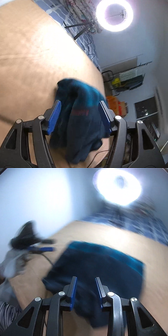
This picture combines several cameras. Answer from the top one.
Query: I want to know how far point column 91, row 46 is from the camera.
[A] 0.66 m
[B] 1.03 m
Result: [B] 1.03 m
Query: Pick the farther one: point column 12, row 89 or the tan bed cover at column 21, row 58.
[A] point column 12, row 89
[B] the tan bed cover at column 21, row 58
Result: [B] the tan bed cover at column 21, row 58
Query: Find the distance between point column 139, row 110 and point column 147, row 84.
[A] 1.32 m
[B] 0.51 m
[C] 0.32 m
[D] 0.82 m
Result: [A] 1.32 m
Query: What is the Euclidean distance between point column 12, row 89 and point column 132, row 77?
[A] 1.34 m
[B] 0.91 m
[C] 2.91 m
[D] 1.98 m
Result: [C] 2.91 m
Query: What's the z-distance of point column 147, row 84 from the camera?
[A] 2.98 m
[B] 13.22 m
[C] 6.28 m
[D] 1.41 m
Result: [A] 2.98 m
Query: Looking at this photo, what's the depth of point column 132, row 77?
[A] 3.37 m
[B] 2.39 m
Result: [B] 2.39 m
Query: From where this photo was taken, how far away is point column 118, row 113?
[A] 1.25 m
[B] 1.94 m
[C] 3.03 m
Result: [B] 1.94 m
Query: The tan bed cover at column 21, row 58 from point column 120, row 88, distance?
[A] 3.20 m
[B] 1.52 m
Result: [A] 3.20 m
